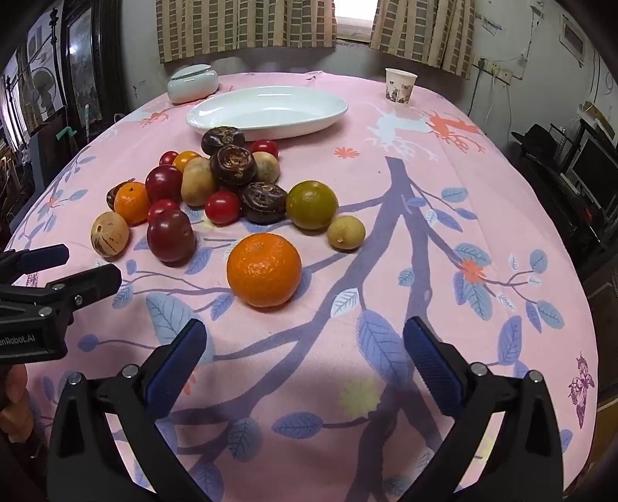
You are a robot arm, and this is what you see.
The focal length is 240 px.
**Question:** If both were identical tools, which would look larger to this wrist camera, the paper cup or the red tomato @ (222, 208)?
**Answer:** the red tomato

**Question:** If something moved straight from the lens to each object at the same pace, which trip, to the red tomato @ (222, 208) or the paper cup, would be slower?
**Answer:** the paper cup

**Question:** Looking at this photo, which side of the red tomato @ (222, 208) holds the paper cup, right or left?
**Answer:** right

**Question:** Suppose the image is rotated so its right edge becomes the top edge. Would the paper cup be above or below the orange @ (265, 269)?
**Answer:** above

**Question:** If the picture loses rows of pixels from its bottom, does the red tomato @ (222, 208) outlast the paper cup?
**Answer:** no

